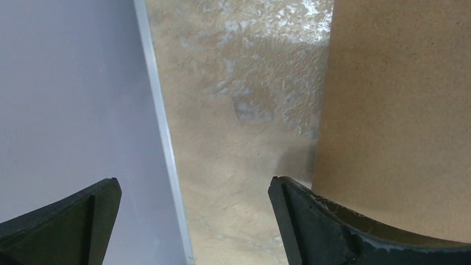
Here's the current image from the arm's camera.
Distance of the brown backing board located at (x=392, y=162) from the gripper fingertips? Answer in a sentence.

It measures 0.098 meters.

